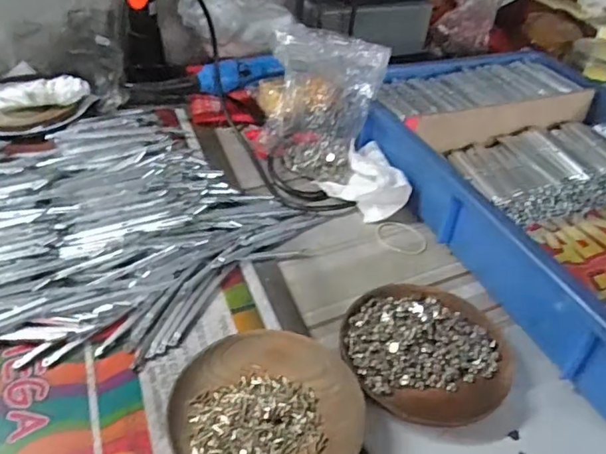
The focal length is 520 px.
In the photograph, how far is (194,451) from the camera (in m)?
0.297

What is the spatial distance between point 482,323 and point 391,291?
0.232ft

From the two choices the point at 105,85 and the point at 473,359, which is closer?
the point at 473,359

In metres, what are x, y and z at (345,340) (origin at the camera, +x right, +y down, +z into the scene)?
(0.030, 0.079, 0.360)

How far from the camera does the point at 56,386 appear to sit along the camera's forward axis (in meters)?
0.334

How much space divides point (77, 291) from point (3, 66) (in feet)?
1.239

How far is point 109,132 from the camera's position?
1.733ft

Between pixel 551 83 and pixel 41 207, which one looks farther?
pixel 551 83

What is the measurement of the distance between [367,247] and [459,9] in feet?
1.318

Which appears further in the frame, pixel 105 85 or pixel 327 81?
pixel 105 85

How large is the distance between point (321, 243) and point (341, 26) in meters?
0.328

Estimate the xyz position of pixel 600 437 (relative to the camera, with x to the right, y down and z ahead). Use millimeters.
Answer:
(193, 137, 340)

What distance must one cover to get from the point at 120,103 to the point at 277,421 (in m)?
0.438

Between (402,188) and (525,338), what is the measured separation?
0.166m

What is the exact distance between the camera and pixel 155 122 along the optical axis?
571mm

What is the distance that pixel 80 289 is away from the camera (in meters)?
0.383

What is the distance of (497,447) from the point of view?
0.329m

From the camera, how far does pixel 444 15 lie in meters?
0.691

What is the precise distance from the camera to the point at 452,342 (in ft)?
1.197

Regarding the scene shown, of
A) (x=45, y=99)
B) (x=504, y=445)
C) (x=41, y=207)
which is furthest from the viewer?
(x=45, y=99)

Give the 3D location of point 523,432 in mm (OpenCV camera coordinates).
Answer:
(143, 133, 339)

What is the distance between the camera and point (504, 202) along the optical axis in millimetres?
471

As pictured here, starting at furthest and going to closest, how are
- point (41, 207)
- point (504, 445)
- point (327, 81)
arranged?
1. point (327, 81)
2. point (41, 207)
3. point (504, 445)
